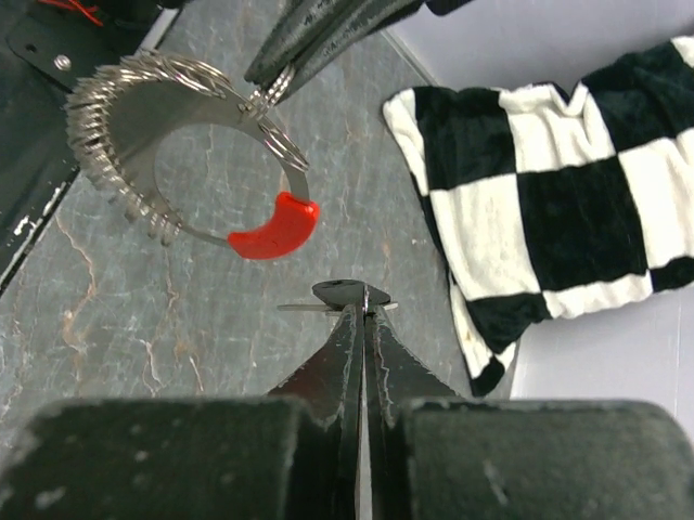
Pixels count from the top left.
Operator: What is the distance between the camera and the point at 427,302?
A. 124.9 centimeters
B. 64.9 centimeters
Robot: B.
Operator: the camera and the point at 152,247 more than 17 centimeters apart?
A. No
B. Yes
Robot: B.
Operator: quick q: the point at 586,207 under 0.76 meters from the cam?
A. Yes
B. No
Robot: A.
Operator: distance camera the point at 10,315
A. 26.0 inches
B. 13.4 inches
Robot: B.
